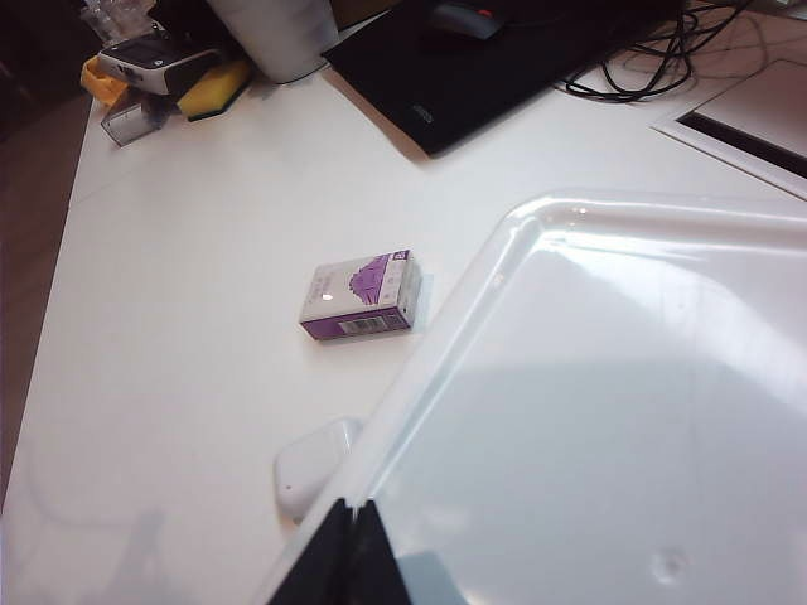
Question: The white-and-purple box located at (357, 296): still ahead of the fingertips after they advance 60 centimeters in the direction they face?
Answer: No.

Question: Sighting down the gripper, is the white-and-purple box within 5 centimeters of that line?
Answer: No.

